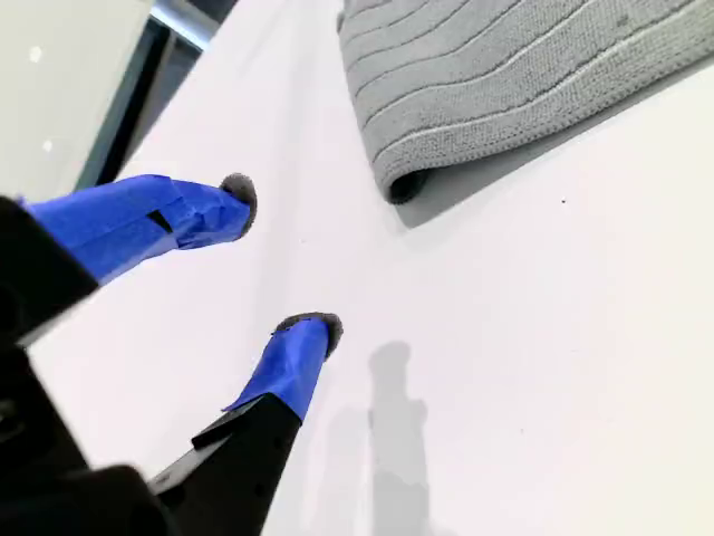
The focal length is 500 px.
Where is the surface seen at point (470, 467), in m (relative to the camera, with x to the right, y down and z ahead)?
(0.029, 0.053, 0.134)

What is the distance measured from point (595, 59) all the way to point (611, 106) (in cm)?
1.5

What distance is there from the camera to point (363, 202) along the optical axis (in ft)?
0.702

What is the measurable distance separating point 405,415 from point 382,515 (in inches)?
1.13

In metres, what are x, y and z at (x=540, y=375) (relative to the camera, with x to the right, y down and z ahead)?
(0.046, 0.028, 0.129)

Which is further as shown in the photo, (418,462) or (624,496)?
(418,462)

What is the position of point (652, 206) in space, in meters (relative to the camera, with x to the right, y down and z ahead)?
(0.071, -0.015, 0.124)

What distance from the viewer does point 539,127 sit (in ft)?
0.509

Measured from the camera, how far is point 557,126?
0.152 meters

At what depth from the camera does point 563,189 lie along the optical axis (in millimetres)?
143

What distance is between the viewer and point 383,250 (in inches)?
7.49

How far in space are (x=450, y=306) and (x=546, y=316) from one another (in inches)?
1.25

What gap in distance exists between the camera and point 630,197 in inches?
5.06

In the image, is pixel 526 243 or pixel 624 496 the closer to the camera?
pixel 624 496

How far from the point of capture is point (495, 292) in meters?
0.147

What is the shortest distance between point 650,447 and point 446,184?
0.104 meters

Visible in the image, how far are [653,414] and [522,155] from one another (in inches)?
3.34

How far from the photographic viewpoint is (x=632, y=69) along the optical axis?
137mm

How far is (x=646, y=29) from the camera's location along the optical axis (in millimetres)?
136

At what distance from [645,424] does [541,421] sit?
24 millimetres

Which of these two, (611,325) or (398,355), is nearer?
(611,325)
